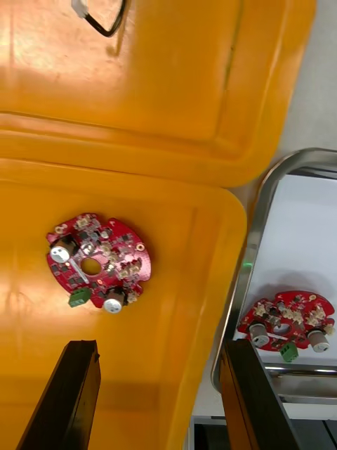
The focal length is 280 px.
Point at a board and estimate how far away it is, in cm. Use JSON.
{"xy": [95, 261], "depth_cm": 24.3}
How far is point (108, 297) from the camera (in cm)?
23.7
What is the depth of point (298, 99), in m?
0.211
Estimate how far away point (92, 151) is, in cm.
15.3
